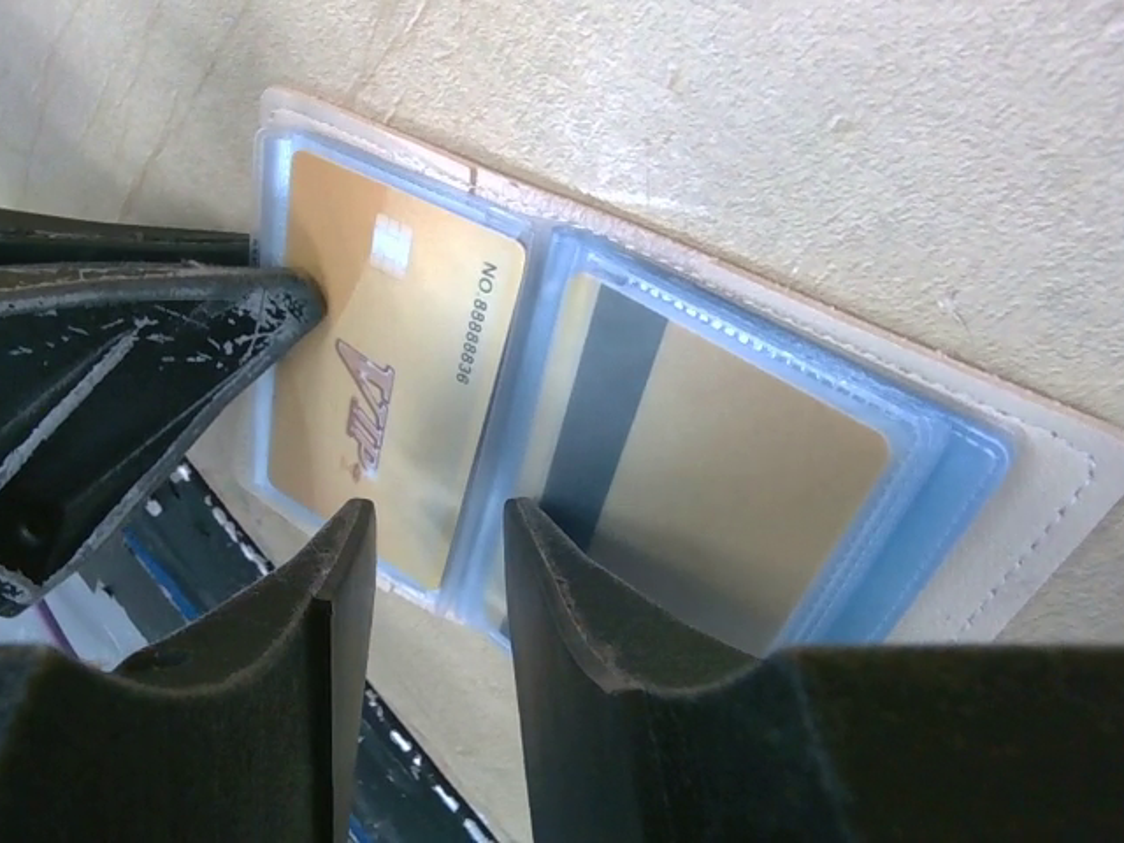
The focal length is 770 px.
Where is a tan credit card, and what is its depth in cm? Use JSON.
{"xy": [742, 466], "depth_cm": 12.3}
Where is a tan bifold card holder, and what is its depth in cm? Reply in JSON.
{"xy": [814, 482], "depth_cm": 11.7}
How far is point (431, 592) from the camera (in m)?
0.189
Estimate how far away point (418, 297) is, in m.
0.152
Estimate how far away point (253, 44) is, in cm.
15.9
